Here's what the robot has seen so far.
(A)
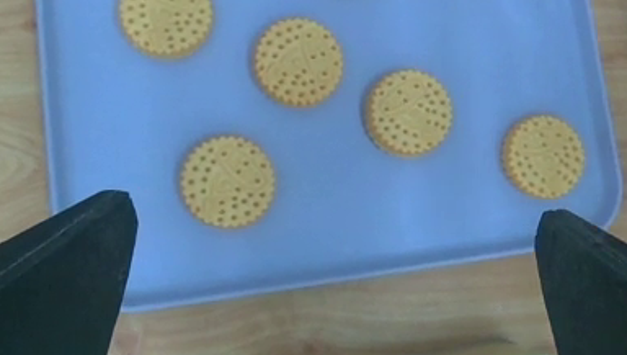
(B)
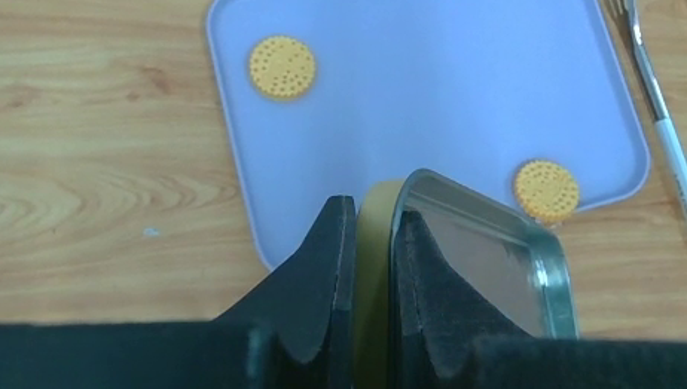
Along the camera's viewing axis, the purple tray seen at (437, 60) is 48.0 cm out.
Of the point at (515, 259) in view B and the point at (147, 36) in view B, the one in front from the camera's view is the point at (515, 259) in view B.
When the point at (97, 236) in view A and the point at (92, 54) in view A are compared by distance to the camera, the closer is the point at (97, 236) in view A.
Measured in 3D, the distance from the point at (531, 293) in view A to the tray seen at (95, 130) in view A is 25.3 cm.
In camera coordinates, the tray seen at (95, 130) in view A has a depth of 36.2 cm.
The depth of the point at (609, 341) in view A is 10.9 cm.
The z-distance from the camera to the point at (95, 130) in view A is 36.2 cm.
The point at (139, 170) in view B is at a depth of 44.3 cm.
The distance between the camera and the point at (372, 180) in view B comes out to 46.1 cm.
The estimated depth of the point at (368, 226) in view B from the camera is 12.6 cm.
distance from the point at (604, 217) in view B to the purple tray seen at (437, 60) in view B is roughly 17.6 cm
